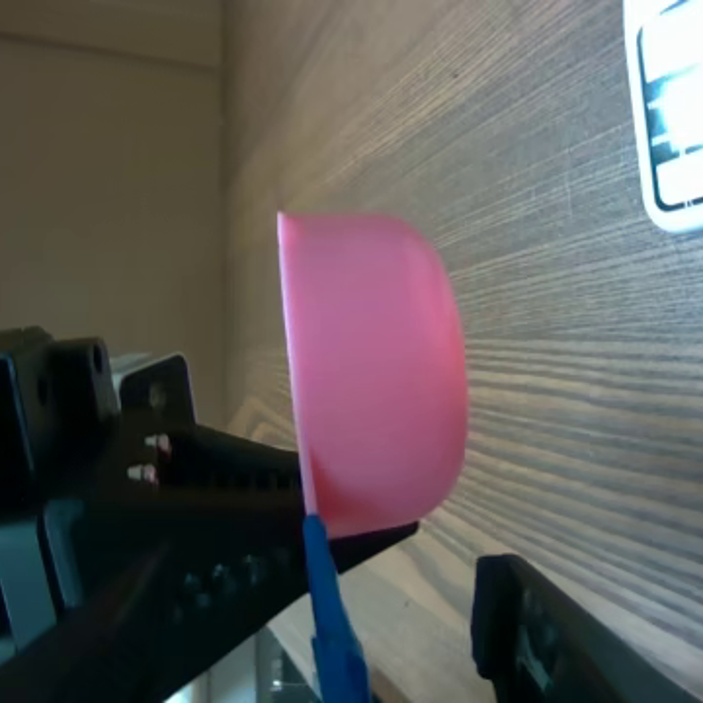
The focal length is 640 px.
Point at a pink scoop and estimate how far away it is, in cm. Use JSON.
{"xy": [375, 350], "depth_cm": 12.0}
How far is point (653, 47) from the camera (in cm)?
18.2
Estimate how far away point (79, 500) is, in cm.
11.6
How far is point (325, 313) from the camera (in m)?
0.119
